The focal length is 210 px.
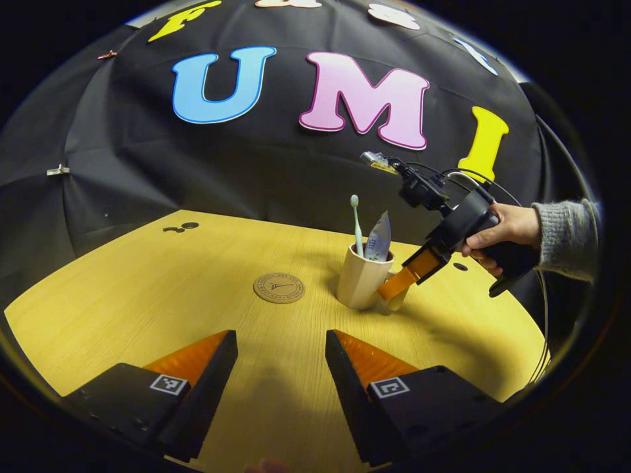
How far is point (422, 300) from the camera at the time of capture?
1.196ft

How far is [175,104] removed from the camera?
1.324 feet

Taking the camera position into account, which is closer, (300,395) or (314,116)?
(300,395)

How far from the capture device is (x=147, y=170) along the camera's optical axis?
50.8cm

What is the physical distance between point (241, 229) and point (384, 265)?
41.5cm

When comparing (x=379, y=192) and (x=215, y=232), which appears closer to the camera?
(x=215, y=232)

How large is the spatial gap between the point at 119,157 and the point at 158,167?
188mm

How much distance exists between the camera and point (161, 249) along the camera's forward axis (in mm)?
379

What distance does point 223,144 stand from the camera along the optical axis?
1.664ft

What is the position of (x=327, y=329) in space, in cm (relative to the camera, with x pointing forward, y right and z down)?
(26.5, 2.0, 14.5)

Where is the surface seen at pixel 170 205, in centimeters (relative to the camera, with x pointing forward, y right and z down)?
(60.3, -50.2, -13.1)

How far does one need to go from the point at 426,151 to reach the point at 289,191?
1.428ft

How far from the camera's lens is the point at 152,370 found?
0.06 m

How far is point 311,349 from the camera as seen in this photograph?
225 millimetres

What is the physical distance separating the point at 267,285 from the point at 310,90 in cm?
54.7

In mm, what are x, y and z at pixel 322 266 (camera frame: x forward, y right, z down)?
(448, 16, 73)

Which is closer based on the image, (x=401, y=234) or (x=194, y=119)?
(x=194, y=119)

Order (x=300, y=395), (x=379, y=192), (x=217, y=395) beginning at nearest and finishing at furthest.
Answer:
(x=217, y=395) < (x=300, y=395) < (x=379, y=192)

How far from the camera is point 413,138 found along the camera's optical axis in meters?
0.49

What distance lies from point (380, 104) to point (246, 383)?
0.69m

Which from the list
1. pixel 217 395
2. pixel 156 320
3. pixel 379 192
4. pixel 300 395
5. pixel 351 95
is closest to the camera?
pixel 217 395

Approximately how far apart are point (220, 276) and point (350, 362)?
0.31m

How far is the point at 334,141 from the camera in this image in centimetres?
51.0
